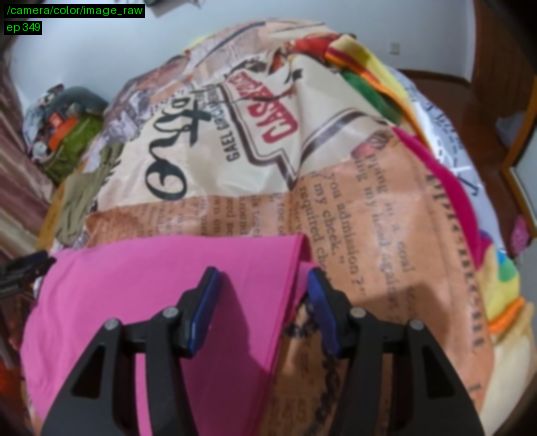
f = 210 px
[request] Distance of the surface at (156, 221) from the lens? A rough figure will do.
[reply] Depth: 0.18 m.
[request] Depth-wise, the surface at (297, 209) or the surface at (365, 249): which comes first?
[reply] The nearer one is the surface at (365, 249).
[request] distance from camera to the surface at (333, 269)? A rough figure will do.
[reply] Somewhere near 0.13 m.
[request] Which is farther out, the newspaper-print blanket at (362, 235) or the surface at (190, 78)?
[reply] Farther: the surface at (190, 78)
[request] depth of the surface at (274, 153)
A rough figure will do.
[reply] Looks like 0.18 m.
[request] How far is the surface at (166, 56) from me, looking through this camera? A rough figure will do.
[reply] Close to 0.91 m.
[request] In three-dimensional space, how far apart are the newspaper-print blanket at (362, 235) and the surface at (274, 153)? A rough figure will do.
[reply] Roughly 0.11 m.
